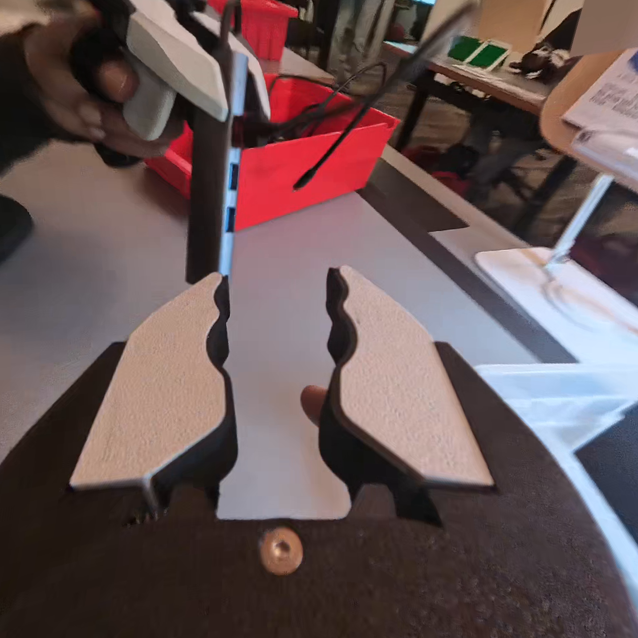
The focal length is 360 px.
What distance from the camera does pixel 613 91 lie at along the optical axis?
37.2 cm

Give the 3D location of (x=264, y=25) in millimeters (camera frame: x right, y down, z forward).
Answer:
(-128, -657, 747)

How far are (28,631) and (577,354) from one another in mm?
458

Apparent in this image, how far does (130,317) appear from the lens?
276 millimetres

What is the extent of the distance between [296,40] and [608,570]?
13.447 feet

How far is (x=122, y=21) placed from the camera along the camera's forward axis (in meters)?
0.138

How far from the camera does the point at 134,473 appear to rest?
0.201ft

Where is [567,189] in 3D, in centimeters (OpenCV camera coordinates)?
(205.4, -112.0, 323.3)

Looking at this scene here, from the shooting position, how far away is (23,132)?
22.1 cm

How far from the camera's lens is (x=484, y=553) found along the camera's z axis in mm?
58

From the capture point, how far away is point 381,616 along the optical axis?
0.154ft

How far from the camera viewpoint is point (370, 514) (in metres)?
0.060

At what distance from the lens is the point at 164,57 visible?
0.138m

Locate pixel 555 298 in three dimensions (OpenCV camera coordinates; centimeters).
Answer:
(27.1, -2.9, 45.6)
